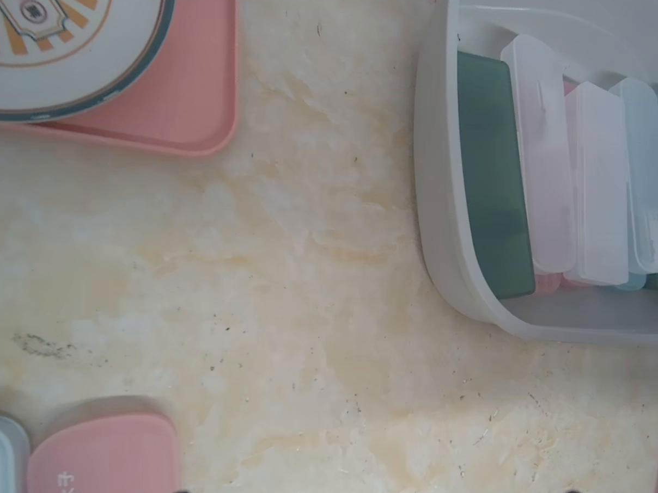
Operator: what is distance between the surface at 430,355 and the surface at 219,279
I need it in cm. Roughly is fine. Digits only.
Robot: 19
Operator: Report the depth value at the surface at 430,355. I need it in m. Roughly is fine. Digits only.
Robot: 0.32
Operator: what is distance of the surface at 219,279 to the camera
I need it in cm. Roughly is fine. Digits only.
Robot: 27
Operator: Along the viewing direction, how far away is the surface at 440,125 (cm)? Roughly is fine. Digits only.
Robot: 26
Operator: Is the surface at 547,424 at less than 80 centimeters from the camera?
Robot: yes
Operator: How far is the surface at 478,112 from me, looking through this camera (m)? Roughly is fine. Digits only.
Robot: 0.30
